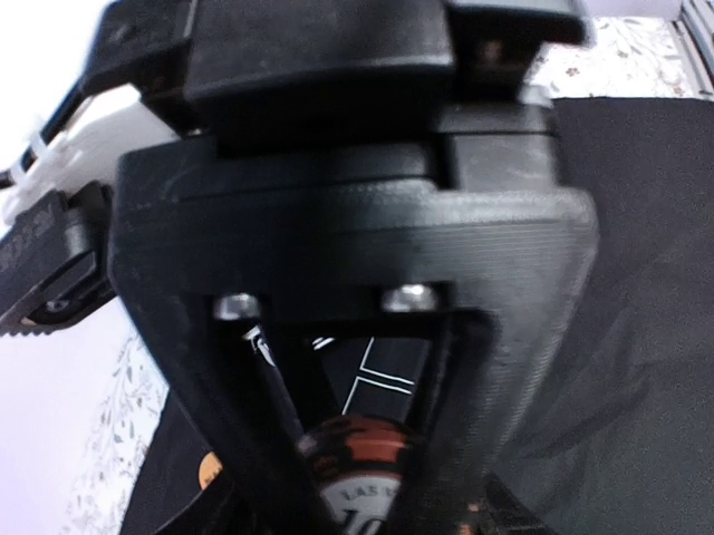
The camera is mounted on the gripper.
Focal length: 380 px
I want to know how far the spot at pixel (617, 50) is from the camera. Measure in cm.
That's 33.4 cm.

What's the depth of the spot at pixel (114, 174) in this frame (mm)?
Around 84 mm.

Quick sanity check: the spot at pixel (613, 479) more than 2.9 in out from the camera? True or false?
True.

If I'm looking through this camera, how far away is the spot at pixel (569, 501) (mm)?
It's about 180 mm away.

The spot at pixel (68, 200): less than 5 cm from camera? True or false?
False.

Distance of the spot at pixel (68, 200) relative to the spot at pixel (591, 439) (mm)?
That's roughly 287 mm.

